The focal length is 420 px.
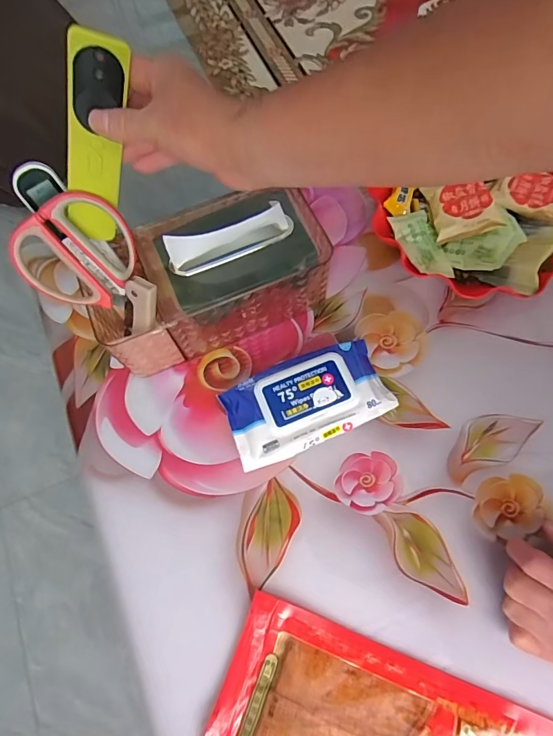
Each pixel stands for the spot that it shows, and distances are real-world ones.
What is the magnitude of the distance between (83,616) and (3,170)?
0.925 meters

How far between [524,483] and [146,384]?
0.390 m

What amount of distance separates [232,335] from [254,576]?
0.243m

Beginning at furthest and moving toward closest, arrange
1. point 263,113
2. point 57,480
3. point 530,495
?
point 57,480 → point 530,495 → point 263,113

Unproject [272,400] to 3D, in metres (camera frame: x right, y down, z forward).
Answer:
(-0.004, 0.032, 0.415)

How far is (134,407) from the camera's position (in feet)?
1.453

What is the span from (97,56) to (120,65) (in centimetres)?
1.5

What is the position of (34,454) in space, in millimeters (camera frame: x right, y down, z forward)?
(-505, 181, 882)

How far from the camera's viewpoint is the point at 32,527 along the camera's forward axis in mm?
826

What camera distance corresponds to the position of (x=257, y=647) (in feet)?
1.173

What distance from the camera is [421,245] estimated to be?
18.60 inches

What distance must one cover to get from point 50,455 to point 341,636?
2.423 feet

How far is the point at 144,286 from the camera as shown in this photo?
14.44 inches

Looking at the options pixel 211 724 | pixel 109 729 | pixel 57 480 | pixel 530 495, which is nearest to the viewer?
pixel 211 724

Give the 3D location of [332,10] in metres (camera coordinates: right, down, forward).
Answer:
(0.179, -1.156, 1.365)

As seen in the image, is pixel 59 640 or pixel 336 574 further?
pixel 59 640

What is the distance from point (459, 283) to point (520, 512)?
0.245m

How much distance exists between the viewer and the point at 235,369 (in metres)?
0.457

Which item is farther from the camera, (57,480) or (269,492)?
(57,480)

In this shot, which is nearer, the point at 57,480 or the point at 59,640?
the point at 59,640

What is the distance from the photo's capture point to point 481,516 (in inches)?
15.56

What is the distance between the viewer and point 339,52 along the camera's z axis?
1293mm

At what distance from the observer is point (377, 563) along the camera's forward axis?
0.386 metres
